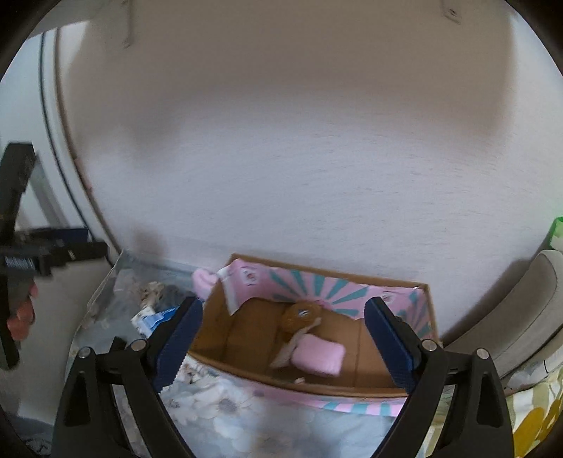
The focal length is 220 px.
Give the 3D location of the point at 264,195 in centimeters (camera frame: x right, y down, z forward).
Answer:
(-2.0, -5.1, 26.0)

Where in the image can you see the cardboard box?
(387, 282)

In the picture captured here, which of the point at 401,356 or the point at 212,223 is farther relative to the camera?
the point at 212,223

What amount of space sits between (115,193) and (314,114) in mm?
337

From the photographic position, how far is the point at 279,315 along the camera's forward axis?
0.355 meters

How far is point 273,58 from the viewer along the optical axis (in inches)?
6.32

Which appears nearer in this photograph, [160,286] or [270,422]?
[270,422]

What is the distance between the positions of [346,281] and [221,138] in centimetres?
25.0

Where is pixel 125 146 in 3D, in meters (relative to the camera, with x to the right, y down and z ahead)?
(-0.220, -0.129, 0.230)

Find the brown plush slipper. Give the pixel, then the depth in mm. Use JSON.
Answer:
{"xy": [302, 316], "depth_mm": 331}

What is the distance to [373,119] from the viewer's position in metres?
0.184

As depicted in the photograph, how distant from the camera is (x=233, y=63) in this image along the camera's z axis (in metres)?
0.166

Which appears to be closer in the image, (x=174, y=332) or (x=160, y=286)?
(x=174, y=332)

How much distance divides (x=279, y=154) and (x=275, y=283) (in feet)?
0.658

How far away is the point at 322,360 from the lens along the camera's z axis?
10.62 inches

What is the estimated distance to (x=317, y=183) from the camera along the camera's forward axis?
240 mm

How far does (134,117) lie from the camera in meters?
0.201

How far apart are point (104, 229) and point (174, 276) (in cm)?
20.0

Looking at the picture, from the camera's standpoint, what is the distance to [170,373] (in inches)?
2.47
